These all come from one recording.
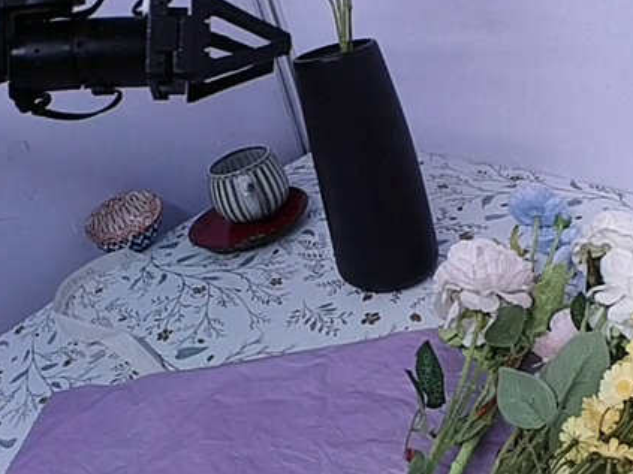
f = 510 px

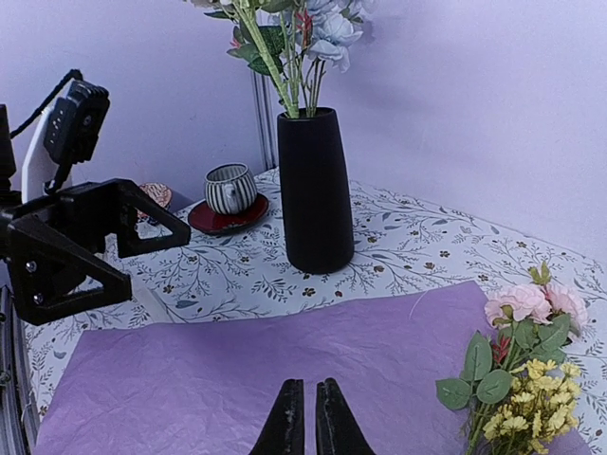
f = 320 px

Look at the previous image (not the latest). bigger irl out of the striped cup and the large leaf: the striped cup
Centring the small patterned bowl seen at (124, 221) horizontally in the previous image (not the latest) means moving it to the right.
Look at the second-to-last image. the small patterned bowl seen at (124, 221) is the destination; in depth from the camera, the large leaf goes farther
